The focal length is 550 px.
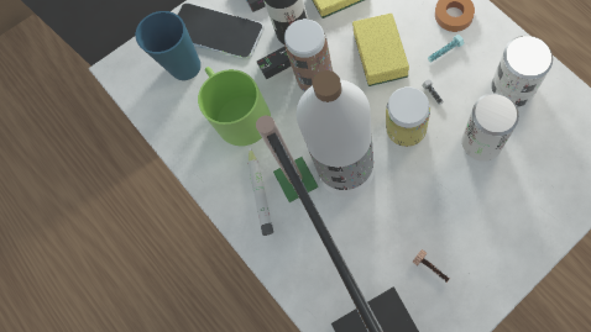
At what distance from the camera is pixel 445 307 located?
0.782 metres

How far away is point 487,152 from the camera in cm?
79.1

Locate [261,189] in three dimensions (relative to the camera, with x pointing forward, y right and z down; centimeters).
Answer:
(86.5, -4.8, 3.5)

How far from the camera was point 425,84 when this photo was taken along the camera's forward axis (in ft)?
2.871

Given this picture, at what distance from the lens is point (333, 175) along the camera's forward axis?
753 millimetres

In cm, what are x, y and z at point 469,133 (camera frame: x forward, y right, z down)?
(78.2, 25.7, -4.8)

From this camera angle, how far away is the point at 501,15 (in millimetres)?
909

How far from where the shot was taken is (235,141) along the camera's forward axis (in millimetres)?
888

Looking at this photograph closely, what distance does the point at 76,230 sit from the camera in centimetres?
165.3

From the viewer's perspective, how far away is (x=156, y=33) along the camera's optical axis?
2.981ft

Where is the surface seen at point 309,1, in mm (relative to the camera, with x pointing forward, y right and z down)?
(974, 27, -295)

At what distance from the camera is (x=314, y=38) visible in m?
0.789

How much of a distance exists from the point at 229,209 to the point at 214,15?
350 millimetres
